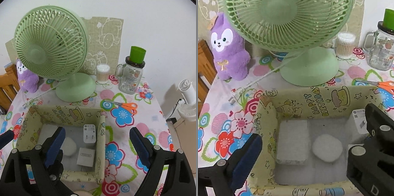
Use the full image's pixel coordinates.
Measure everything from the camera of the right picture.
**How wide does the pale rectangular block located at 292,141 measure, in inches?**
2.3 inches.

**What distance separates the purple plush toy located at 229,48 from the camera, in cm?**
30.1 centimeters.

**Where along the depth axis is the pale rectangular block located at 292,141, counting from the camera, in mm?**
219 millimeters.

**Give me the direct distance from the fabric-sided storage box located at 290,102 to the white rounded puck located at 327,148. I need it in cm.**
10.5 centimeters.

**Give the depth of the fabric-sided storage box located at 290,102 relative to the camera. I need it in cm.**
22.5 centimeters.

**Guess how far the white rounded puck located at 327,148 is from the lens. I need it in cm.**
22.7 centimeters.

